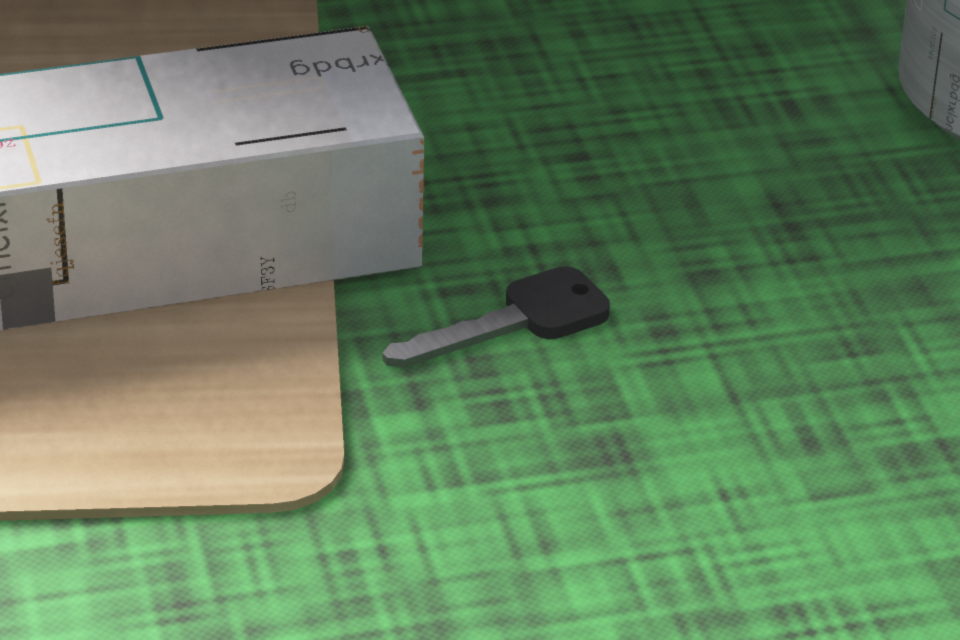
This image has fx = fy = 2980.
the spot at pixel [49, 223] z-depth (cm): 62.4
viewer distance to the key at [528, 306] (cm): 64.9
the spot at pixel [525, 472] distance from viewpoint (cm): 60.9
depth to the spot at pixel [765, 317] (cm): 65.3
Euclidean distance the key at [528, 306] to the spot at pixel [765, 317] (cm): 5.2
